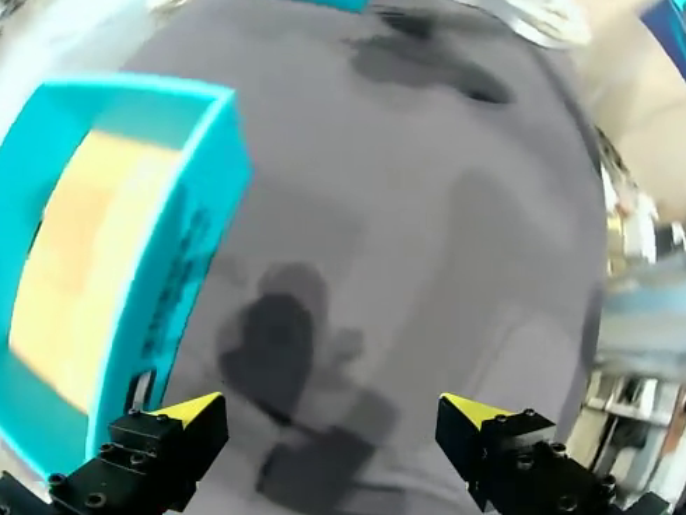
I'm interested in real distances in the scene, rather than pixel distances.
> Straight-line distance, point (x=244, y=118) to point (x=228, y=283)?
21.2 cm
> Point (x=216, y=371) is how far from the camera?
27.6 cm
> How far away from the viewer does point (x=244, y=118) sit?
33.7 cm
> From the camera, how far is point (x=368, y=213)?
34.1 cm
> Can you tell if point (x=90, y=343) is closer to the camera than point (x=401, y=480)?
yes
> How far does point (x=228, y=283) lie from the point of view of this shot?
29.6 cm
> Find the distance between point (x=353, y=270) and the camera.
32.4 cm
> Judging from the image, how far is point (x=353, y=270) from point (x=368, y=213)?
7.0 cm
